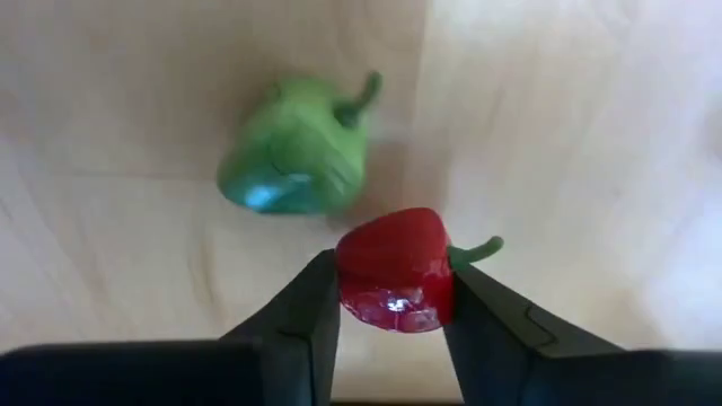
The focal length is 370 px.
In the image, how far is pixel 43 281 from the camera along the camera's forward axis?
0.428 feet

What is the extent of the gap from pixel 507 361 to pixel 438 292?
0.94 inches

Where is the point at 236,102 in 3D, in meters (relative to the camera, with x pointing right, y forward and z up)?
(-0.032, 0.093, 0.026)

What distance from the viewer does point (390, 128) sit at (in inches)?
3.87

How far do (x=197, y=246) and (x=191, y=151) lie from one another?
0.119 feet

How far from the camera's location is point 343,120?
0.078 m

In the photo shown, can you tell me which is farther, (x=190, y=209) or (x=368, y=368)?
(x=368, y=368)

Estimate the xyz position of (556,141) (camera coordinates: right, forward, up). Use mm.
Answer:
(54, 102, 18)

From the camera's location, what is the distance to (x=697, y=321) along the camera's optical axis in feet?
0.505

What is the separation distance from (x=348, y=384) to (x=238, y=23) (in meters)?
0.160

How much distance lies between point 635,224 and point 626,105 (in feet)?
0.153

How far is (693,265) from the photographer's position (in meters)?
0.134

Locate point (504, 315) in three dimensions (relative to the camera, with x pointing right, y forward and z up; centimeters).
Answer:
(2.7, 7.0, -2.1)

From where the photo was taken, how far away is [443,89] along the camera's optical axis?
0.303 ft

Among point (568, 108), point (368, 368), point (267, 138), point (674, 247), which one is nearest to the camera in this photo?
point (267, 138)

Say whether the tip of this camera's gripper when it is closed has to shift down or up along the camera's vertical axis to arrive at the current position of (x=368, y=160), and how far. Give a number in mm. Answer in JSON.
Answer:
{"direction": "up", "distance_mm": 31}

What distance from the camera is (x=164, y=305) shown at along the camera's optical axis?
140 millimetres

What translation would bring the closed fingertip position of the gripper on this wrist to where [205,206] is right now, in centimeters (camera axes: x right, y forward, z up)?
(-5.9, 0.3, 1.8)

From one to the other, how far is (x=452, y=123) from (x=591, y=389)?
0.225 ft

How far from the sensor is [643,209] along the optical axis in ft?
0.384

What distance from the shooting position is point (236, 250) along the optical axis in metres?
0.124

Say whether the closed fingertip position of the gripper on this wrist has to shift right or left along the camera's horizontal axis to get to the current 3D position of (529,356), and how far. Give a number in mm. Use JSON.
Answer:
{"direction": "right", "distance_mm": 17}

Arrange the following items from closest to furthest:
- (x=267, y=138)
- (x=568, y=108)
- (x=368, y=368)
(x=267, y=138)
(x=568, y=108)
(x=368, y=368)

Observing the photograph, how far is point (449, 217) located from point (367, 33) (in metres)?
0.061

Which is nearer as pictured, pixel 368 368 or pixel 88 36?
pixel 88 36

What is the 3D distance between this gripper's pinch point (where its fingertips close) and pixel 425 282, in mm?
22
